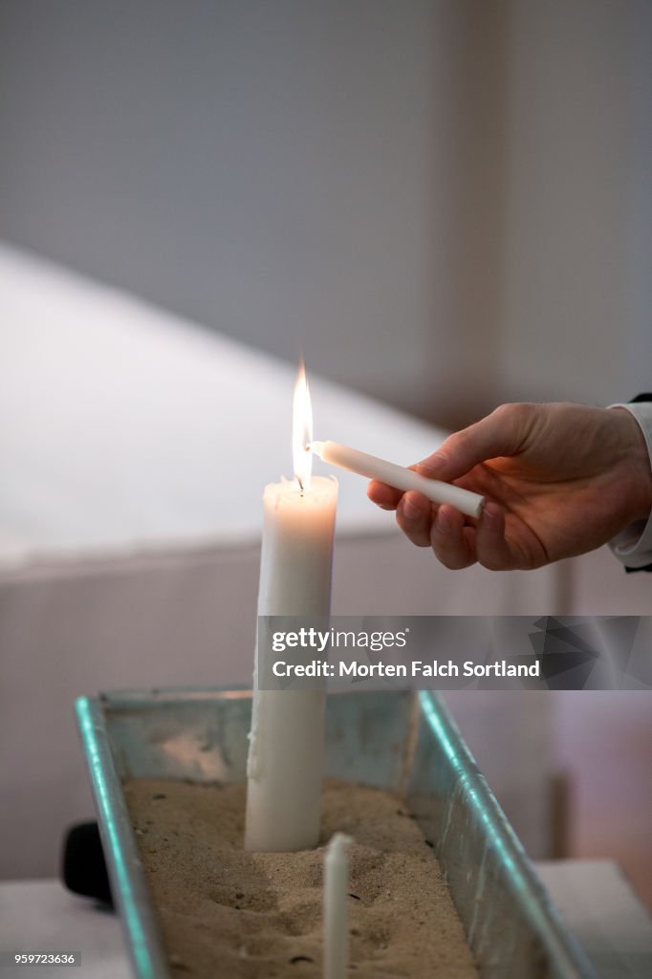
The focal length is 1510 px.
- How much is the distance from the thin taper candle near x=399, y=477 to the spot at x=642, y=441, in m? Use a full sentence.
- The distance of the thin taper candle near x=399, y=477 from the spot at x=642, y=441 is about 0.315 metres.
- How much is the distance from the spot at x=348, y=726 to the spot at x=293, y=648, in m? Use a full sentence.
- The distance of the spot at x=348, y=726 from the spot at x=293, y=648 is about 0.161 metres.
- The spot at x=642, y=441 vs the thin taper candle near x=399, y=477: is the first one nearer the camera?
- no
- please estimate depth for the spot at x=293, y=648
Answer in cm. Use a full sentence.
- Relative to the camera, the spot at x=293, y=648 sits at a depth of 84.7 centimetres.
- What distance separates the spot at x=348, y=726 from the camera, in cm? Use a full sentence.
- The depth of the spot at x=348, y=726 is 99.0 centimetres.
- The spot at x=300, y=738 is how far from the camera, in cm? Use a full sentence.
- The distance from the camera to the spot at x=300, y=738 is 87.1 centimetres.
